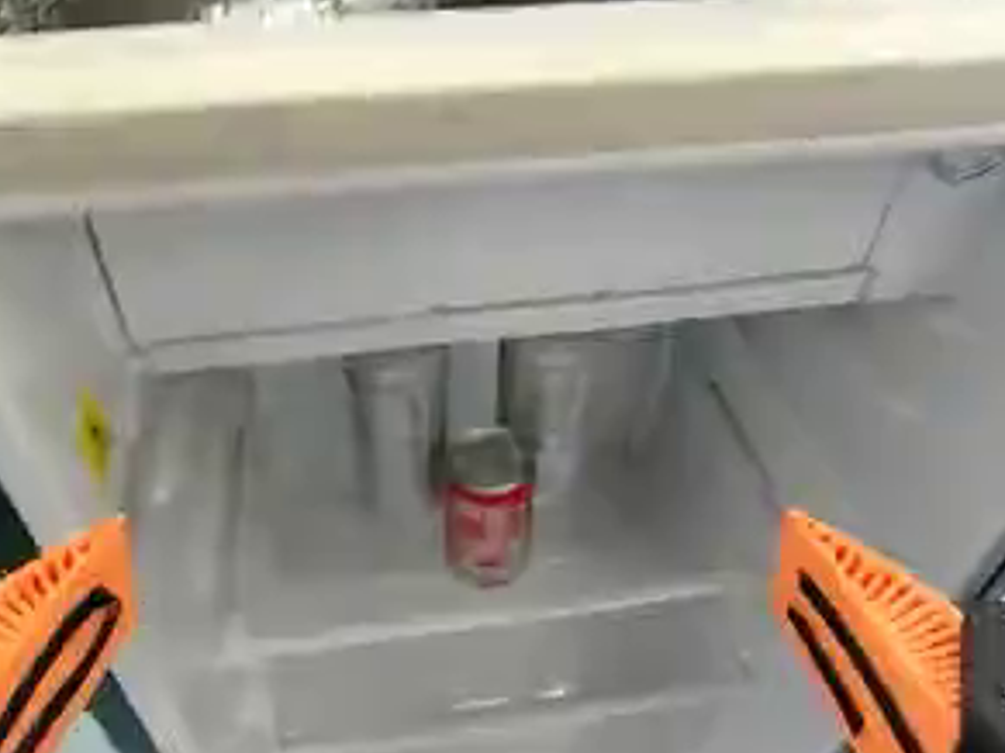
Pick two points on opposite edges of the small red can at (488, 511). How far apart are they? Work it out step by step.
True size ≈ 9.9 cm
Opposite edges: (488, 430), (488, 585)
Apparent size = 585 - 430 = 155 px
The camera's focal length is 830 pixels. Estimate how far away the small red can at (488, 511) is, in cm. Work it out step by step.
Distance from the camera = focal length × true size / apparent size = 830 × 9.9 / 155 = 53.0 cm
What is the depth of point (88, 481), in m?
0.302
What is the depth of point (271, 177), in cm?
19.8
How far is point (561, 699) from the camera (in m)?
0.665
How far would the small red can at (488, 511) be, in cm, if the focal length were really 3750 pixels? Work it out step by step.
Distance from the camera = focal length × true size / apparent size = 3750 × 9.9 / 155 = 239.5 cm
